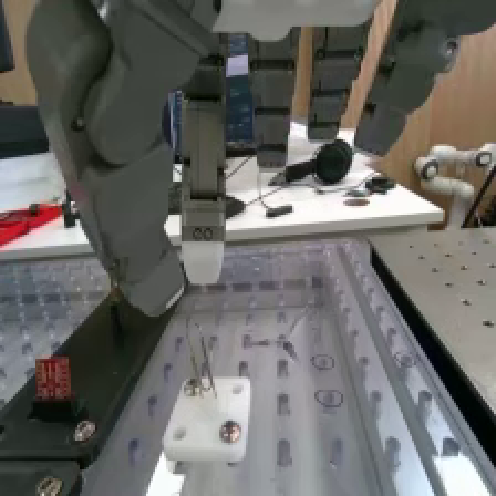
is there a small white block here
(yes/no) Yes.
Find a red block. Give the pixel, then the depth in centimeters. x=54, y=377, 16.5 cm
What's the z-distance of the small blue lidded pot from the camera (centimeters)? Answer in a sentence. No small blue lidded pot in view, so I can't say.
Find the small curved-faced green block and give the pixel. I can't spot any small curved-faced green block.
